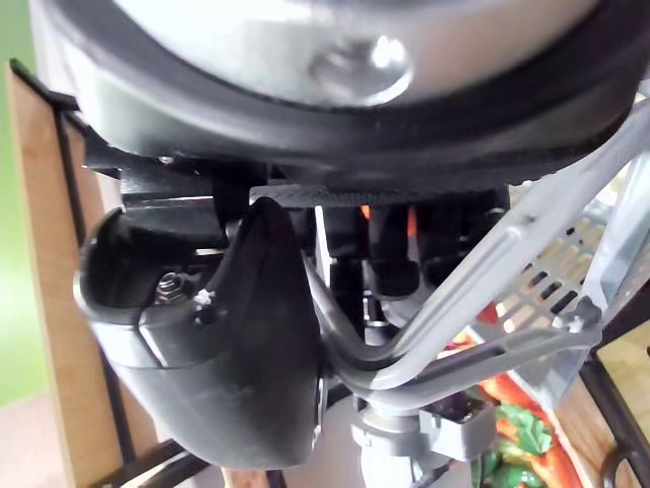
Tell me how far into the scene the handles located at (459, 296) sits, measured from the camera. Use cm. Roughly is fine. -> 8
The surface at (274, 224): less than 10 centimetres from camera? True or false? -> true
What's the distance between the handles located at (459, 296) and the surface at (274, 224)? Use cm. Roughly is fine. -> 5
